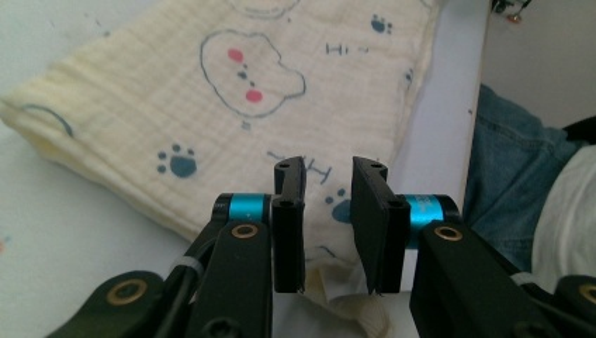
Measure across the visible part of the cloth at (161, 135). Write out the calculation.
Physical size ~ 16.2 cm
Edge pixels: (24, 135), (402, 135)
Size in the image = 402 - 24 = 378 px
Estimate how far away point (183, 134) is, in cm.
13.1
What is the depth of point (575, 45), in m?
1.675
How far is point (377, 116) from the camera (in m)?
0.166
